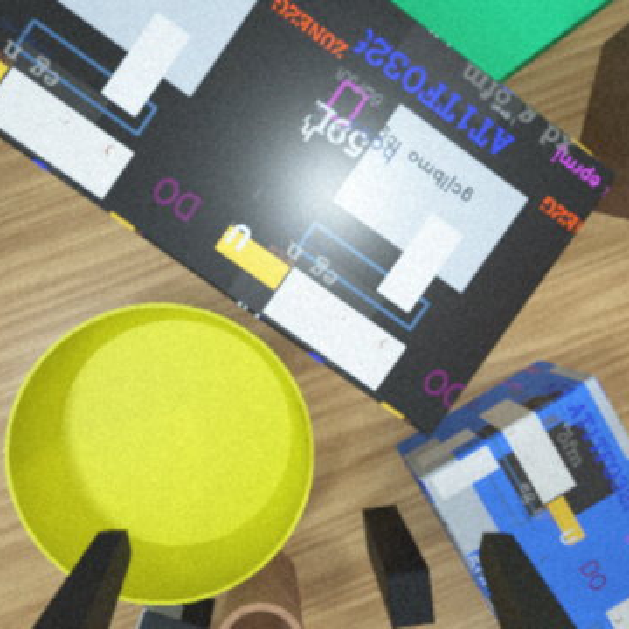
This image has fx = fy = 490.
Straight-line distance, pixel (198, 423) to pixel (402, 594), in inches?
4.3
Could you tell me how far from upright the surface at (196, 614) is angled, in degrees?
0
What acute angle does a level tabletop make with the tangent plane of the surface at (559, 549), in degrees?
0
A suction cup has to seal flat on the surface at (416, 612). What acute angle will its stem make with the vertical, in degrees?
0
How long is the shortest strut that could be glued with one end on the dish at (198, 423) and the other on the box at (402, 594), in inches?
1.3
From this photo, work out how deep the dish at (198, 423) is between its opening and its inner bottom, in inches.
1.2
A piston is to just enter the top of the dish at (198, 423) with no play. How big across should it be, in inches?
4.7
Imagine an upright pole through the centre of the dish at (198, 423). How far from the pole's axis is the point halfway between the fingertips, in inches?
2.1
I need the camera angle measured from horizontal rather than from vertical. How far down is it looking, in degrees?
85
